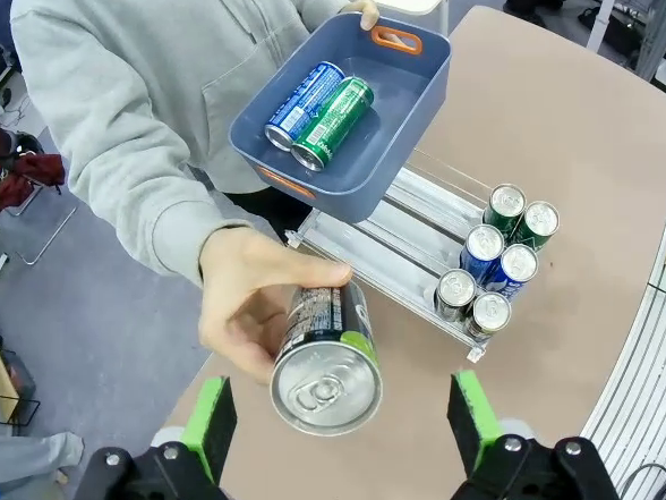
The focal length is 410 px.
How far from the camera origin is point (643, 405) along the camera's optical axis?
61.2 centimetres

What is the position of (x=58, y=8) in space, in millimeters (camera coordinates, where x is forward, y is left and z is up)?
(332, 317, 278)

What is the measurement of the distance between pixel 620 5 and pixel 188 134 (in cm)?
284.6

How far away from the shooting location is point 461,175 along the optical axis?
0.71m

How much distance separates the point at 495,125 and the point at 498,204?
286 mm

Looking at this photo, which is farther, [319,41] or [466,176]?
[466,176]

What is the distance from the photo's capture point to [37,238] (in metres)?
2.06

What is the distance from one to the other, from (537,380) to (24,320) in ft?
8.21

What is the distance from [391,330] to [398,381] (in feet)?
0.27

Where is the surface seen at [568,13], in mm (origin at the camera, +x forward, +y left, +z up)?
(1950, -1464, 1497)

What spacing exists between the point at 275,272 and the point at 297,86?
13.97 inches

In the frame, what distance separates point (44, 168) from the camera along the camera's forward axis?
1.81m

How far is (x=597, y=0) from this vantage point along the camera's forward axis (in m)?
1.93

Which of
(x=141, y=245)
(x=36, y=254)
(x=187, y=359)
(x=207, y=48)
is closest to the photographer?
(x=141, y=245)

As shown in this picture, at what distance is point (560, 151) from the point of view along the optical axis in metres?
0.69

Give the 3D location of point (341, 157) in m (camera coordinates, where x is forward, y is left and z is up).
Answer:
(0.531, -0.011, 0.123)

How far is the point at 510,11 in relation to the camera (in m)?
2.01

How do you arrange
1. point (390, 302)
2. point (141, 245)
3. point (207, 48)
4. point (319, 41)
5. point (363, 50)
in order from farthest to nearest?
point (390, 302), point (363, 50), point (319, 41), point (207, 48), point (141, 245)

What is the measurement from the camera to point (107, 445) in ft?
5.05

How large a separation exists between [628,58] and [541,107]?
5.912 ft

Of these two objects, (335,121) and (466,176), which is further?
(466,176)

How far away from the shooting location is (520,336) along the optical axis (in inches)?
23.52

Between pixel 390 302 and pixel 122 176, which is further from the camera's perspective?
pixel 390 302
